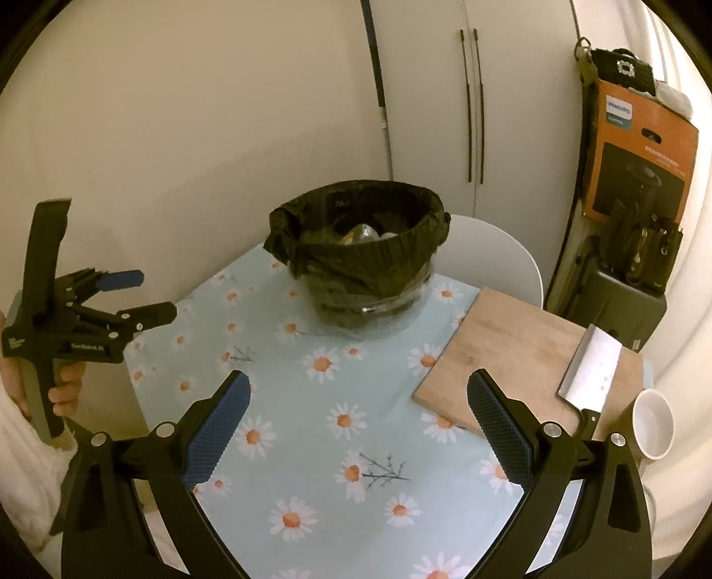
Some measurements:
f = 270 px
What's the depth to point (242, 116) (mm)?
585mm.
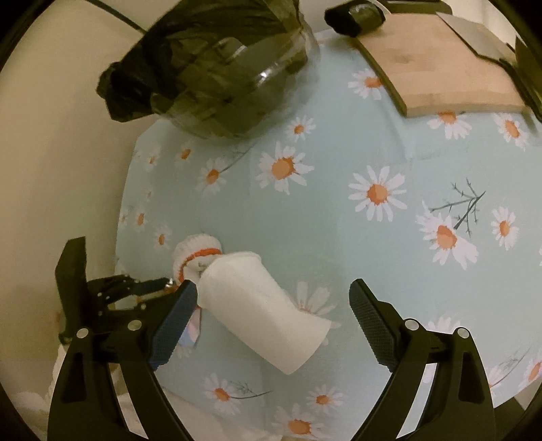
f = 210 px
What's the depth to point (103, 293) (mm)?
203mm.
